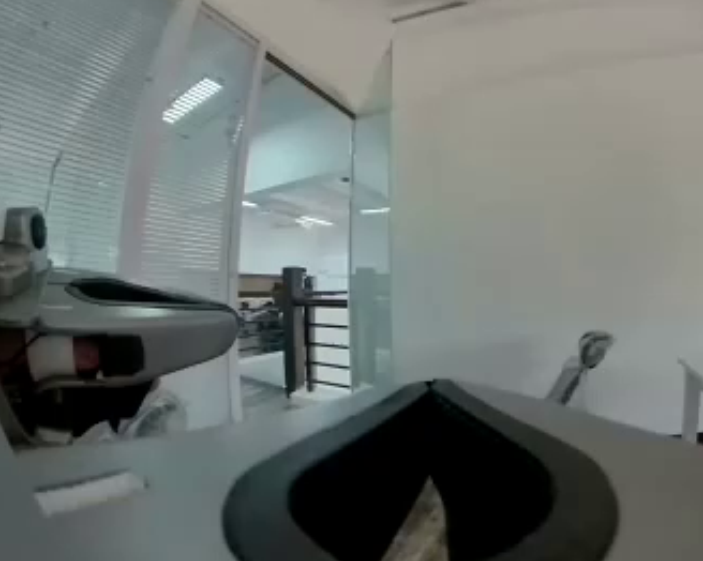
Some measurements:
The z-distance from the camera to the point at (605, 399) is 135.9 cm.
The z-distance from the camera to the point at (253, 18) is 130.5 cm.
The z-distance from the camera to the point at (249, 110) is 138.0 cm.
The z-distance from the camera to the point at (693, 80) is 96.4 cm.
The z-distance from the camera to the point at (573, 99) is 144.6 cm.
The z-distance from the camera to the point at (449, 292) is 192.2 cm.
